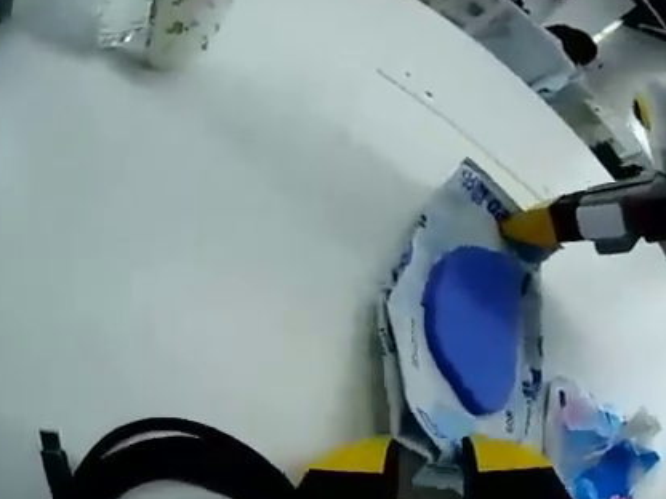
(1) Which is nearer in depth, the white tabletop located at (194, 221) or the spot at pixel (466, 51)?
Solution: The white tabletop located at (194, 221)
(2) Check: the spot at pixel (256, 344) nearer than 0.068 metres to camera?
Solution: No
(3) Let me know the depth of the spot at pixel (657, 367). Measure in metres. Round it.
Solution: 0.30 metres
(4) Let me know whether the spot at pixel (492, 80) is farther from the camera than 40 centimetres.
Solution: Yes
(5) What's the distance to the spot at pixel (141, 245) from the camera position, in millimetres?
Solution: 137 millimetres
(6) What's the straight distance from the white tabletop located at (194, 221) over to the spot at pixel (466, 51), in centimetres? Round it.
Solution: 64 centimetres
